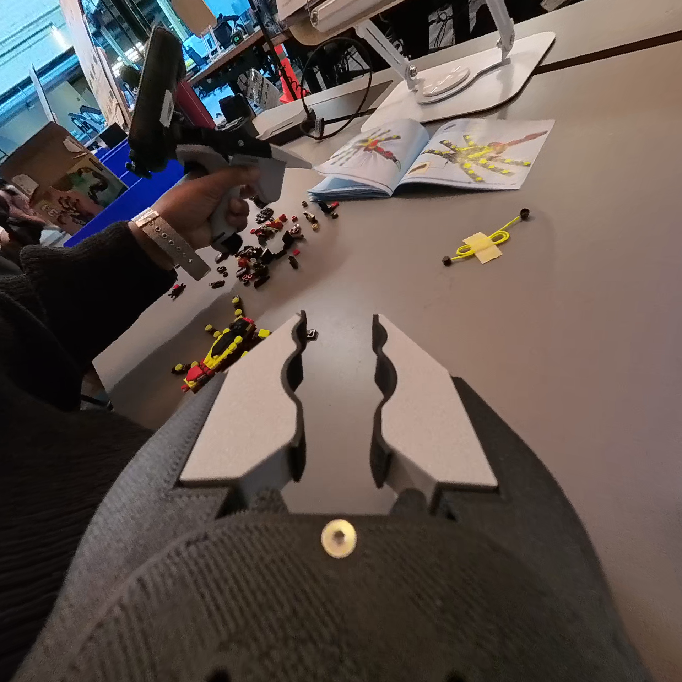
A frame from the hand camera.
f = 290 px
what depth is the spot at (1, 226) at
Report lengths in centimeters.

Roughly 84.2 cm from the viewpoint.

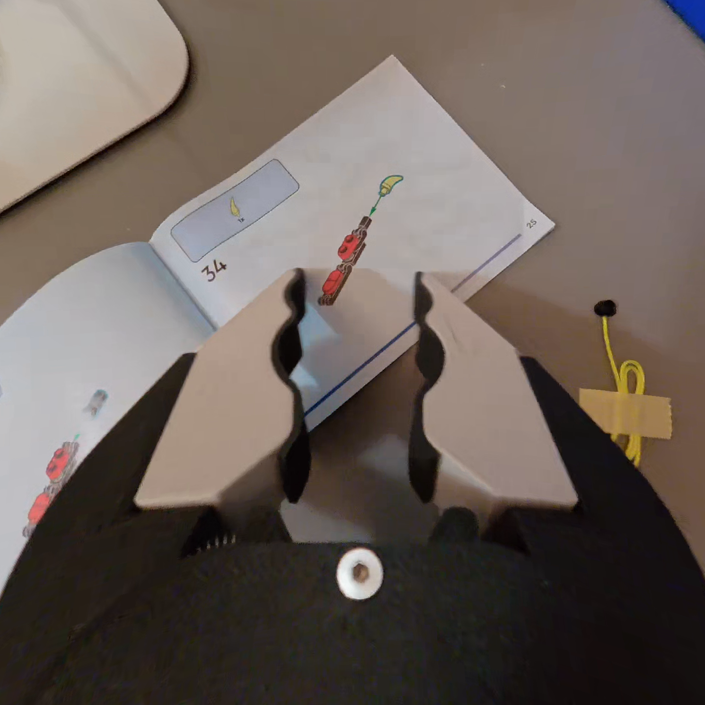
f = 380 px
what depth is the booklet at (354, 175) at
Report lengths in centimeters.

Roughly 15.1 cm from the viewpoint.

